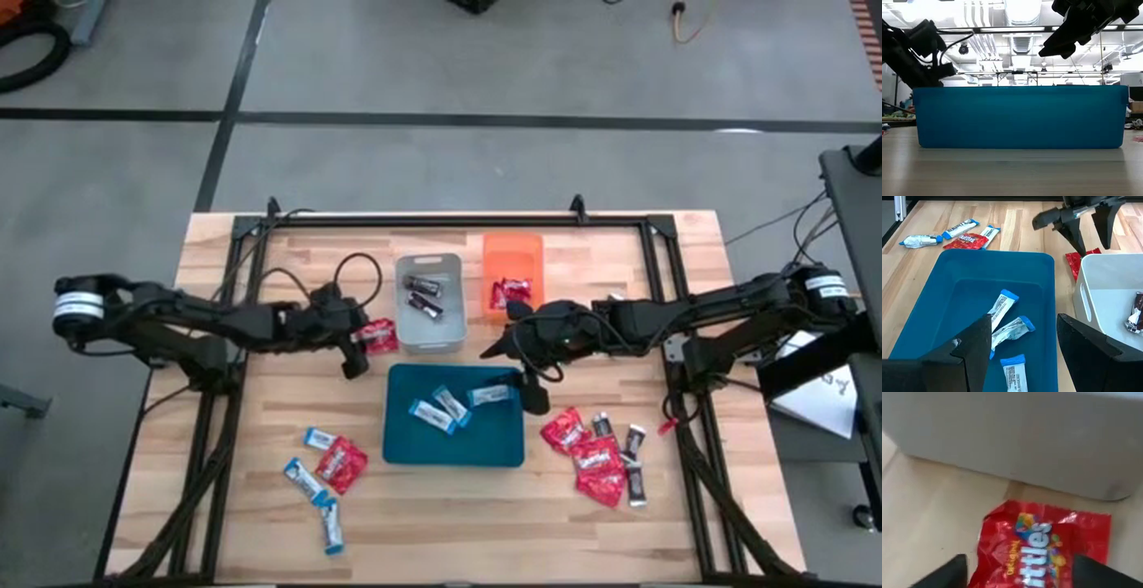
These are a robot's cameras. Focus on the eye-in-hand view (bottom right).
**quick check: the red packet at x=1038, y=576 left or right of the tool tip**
The answer is right.

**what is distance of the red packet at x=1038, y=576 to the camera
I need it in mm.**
Its depth is about 134 mm.

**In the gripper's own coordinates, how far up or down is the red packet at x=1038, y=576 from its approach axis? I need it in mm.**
Move 18 mm down.

